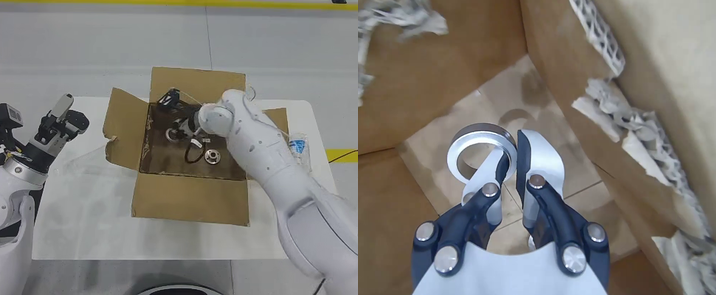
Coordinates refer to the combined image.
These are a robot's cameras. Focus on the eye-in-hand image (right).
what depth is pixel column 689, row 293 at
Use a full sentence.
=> Along the camera's viewing axis, pixel column 689, row 293 is 3.6 inches out.
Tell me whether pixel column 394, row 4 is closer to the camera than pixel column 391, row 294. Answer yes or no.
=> yes
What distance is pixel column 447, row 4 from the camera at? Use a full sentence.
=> The depth at pixel column 447, row 4 is 2.8 inches.
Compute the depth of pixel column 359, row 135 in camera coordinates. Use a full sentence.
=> Looking through the camera, pixel column 359, row 135 is about 5.2 inches away.
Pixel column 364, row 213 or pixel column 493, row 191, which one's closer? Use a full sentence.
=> Between pixel column 493, row 191 and pixel column 364, row 213, the one more in the foreground is pixel column 493, row 191.
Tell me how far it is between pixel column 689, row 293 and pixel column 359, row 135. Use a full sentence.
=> Pixel column 689, row 293 and pixel column 359, row 135 sit about 9.8 inches from each other.
